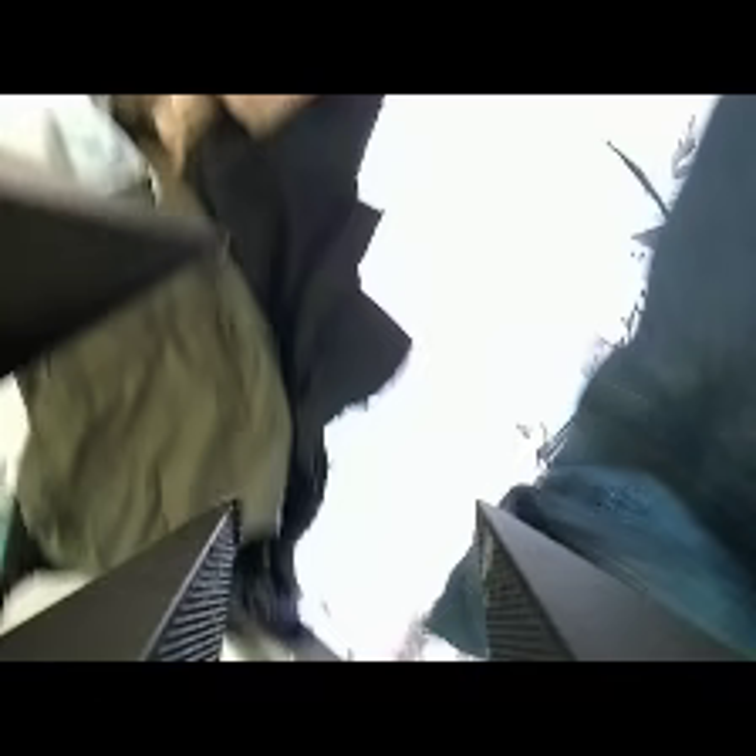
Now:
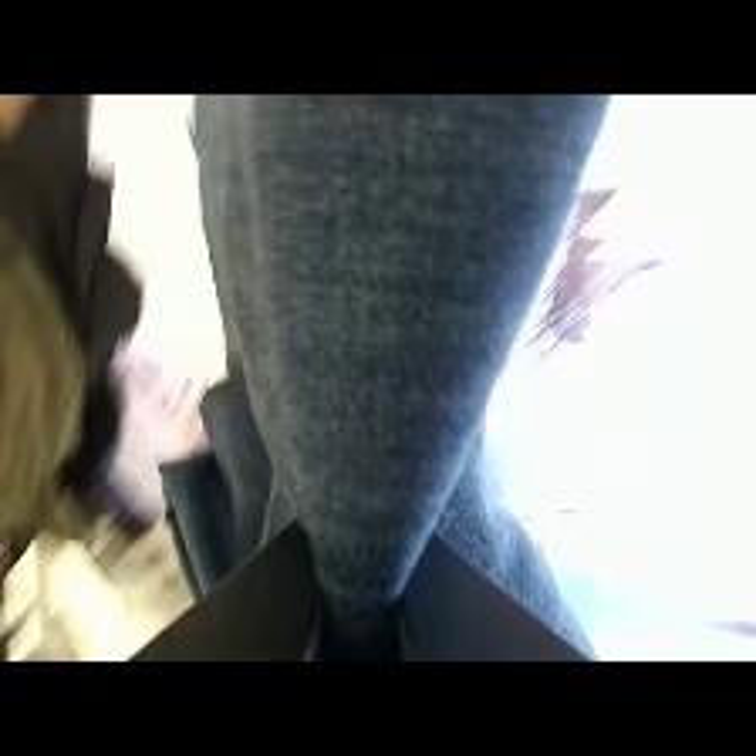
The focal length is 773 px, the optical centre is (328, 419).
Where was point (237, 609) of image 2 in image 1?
on the gripper
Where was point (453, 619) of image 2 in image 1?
on the gripper
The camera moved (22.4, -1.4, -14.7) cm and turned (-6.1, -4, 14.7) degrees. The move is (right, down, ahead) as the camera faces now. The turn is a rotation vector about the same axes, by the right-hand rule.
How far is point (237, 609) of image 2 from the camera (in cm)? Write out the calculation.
Match in image 1: it moves with the camera, so can't triangulate
Depth ≈ 11.2 cm
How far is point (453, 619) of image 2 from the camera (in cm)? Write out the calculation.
Match in image 1: it moves with the camera, so can't triangulate
Depth ≈ 11.1 cm
